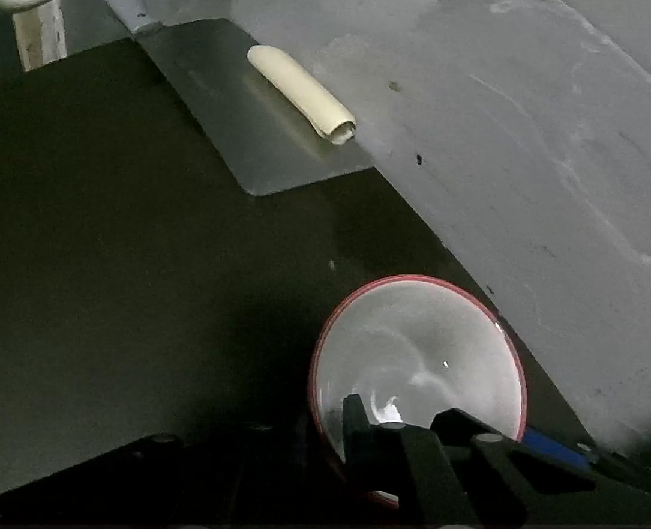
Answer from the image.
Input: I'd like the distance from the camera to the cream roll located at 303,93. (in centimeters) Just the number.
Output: 25.4
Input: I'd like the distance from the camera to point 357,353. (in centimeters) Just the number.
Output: 16.4
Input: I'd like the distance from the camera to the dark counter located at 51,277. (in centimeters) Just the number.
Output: 17.8
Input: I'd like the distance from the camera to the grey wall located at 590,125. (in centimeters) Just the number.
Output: 14.8
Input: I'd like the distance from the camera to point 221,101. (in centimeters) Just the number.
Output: 25.4
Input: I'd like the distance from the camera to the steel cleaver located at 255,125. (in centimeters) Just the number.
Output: 25.0
